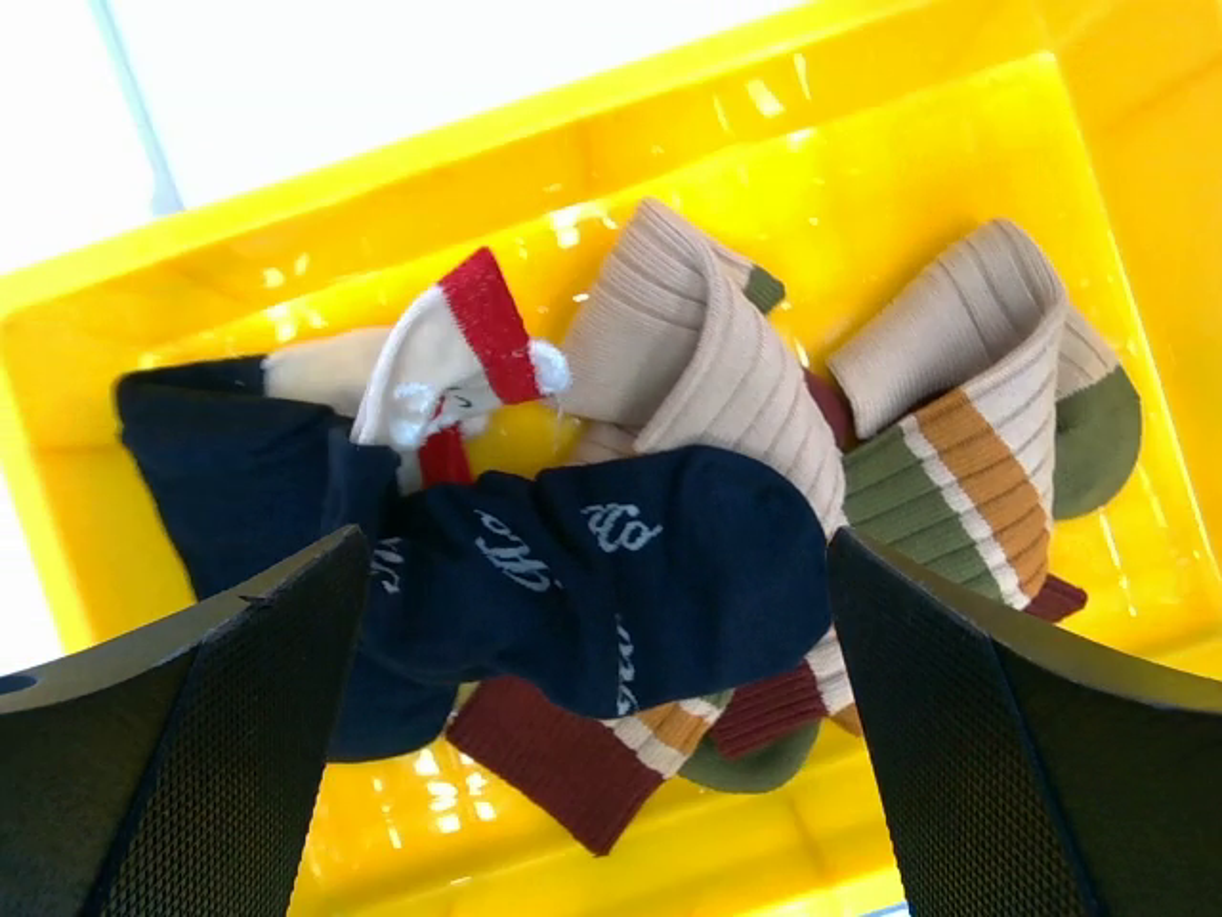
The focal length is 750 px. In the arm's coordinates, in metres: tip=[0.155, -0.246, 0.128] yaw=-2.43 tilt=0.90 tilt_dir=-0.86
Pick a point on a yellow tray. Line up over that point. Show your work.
Yellow tray: at (837, 134)
Where the gripper would land: (597, 530)
Gap right in the image: about 0.082 m
Gap up in the image: about 0.134 m
Image right, in the arm's axes = (cos(yaw), sin(yaw)) = (cos(-2.43), sin(-2.43)) = (-0.757, -0.653)
Image up, in the arm's axes = (-sin(yaw), cos(yaw)) = (0.653, -0.757)
Move = gap right * image right + gap up * image up = 0.082 * (-0.757, -0.653) + 0.134 * (0.653, -0.757) = (0.025, -0.155) m
Goal = tip + move = (0.155, -0.246) + (0.025, -0.155) = (0.180, -0.401) m
Length of the move = sqrt(0.025^2 + (-0.155)^2) = 0.157 m
Already lined up (within 0.02 m)? 0.157 >= 0.02, so no
